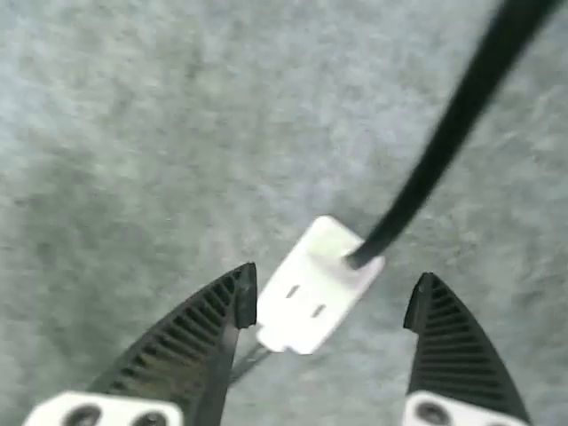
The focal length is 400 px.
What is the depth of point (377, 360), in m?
0.169
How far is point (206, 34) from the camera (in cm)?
17.1
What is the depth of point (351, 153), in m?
0.168
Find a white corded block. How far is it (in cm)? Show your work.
Pixel: (312, 290)
Opposite edges: (267, 347), (356, 235)
Apparent size = sqrt((356 - 267)^2 + (347 - 235)^2) = 143 px
Real size: about 6.2 cm
Depth = focal length * real size / apparent size = 400 * 6.2 / 143 = 17.3 cm
